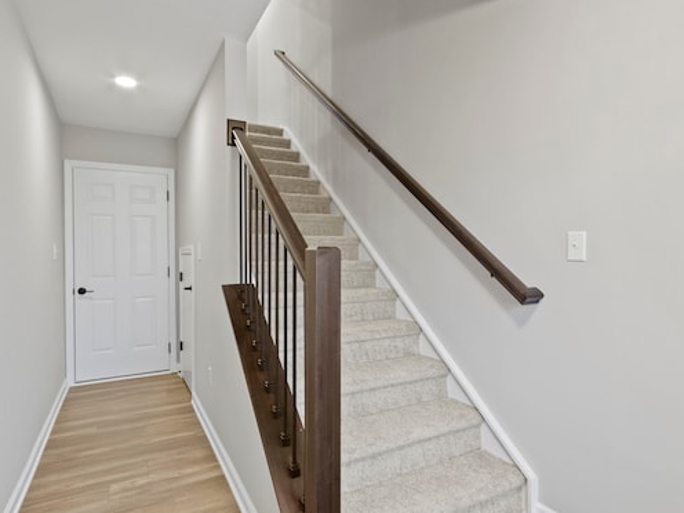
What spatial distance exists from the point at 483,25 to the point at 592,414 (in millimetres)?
1721

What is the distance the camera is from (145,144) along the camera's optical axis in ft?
14.2

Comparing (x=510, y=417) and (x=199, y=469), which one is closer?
(x=510, y=417)

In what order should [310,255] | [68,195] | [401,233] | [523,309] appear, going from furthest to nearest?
[68,195] > [401,233] > [523,309] > [310,255]

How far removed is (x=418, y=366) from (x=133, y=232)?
3.35 metres

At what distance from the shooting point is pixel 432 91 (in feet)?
7.40

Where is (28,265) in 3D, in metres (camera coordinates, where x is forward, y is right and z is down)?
(2.43, -1.71, 0.05)

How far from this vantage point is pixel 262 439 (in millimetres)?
1611

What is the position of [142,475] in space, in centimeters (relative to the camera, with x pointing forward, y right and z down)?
(249, -111, 123)

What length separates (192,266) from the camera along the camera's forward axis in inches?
137

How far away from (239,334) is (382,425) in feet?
2.59

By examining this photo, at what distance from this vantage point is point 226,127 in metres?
2.39

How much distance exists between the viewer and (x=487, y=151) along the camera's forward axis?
75.1 inches

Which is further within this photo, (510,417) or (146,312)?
(146,312)

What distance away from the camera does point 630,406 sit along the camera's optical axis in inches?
54.7

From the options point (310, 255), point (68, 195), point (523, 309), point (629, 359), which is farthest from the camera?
point (68, 195)

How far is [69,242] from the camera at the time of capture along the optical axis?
400 centimetres

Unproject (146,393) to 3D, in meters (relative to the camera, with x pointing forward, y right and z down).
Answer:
(3.83, -1.69, 1.19)

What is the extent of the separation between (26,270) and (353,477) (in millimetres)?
2044

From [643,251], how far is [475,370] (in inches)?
36.8

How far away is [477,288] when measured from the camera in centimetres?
196

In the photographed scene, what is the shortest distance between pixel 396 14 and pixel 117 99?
2.24 metres

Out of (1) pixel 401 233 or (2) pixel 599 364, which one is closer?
(2) pixel 599 364
